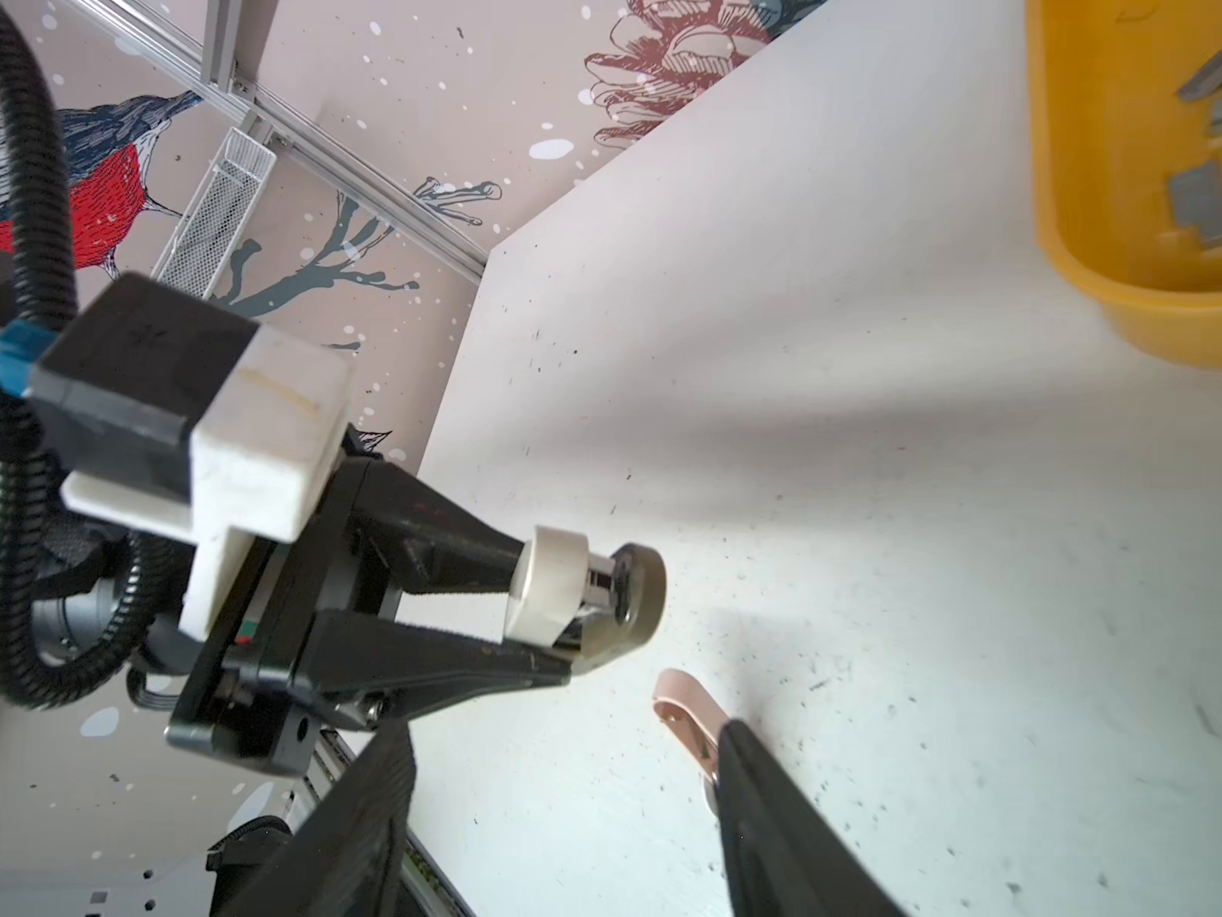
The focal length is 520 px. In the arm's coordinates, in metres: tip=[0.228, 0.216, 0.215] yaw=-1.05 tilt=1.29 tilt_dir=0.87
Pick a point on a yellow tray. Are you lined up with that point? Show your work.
Yellow tray: at (1117, 131)
Going straight down, the gripper lands at: (950, 809)
Error right in the picture ≈ 0.170 m
Error up in the picture ≈ 0.228 m
Picture right, in the arm's axes = (cos(yaw), sin(yaw)) = (cos(-1.05), sin(-1.05)) = (0.498, -0.867)
Picture up, in the arm's axes = (-sin(yaw), cos(yaw)) = (0.867, 0.498)
Move = error right × picture right + error up × picture up = 0.170 × (0.498, -0.867) + 0.228 × (0.867, 0.498) = (0.282, -0.034) m
Target = tip + move = (0.228, 0.216) + (0.282, -0.034) = (0.510, 0.182) m
Distance to move = √(0.282² + (-0.034)²) = 0.284 m
Lined up (within 0.02 m)? 0.284 ≥ 0.02, so no
